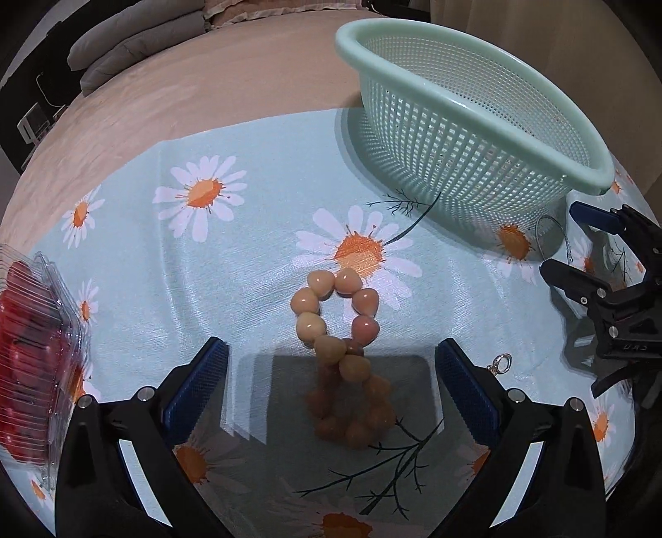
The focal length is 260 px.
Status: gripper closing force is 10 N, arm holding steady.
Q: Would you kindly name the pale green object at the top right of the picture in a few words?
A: A plastic basket
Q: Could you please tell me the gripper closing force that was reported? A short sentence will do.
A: The reported gripper closing force is 10 N.
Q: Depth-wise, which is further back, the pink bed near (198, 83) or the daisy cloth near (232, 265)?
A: the pink bed
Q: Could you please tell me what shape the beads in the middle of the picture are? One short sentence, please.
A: The beads are roundish.
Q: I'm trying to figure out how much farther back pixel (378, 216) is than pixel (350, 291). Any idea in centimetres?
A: around 2 cm
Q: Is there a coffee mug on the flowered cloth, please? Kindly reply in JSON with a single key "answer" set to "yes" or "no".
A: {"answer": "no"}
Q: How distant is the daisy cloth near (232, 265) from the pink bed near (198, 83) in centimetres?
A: around 28 cm
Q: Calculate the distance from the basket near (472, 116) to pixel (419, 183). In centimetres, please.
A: around 8 cm
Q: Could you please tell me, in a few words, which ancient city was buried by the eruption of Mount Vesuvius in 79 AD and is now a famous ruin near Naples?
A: Pompeii
